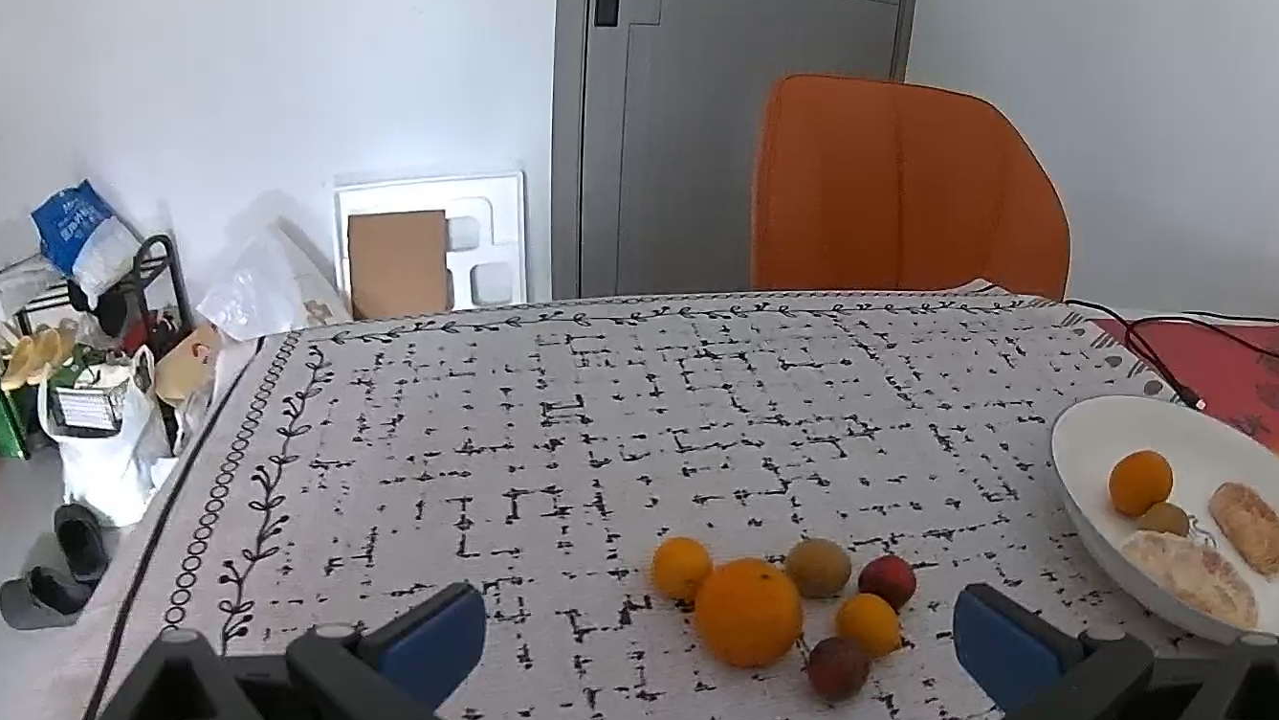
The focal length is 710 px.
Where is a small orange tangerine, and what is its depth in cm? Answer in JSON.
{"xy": [680, 568], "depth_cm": 28.2}
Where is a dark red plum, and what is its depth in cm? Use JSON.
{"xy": [886, 582], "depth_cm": 28.9}
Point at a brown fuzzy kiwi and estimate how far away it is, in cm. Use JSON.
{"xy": [819, 568], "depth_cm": 29.3}
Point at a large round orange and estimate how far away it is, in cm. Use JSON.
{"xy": [750, 611], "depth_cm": 25.7}
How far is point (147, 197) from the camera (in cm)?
128.3
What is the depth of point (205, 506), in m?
0.297
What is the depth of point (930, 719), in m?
0.250
